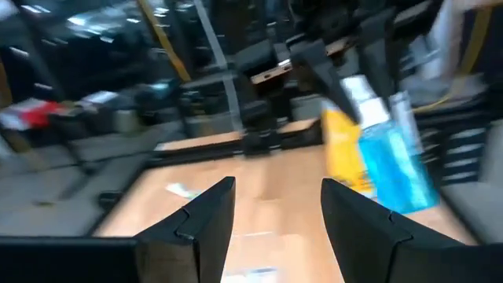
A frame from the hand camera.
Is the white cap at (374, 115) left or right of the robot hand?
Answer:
right
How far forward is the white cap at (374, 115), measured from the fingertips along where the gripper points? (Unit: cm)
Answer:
9.8
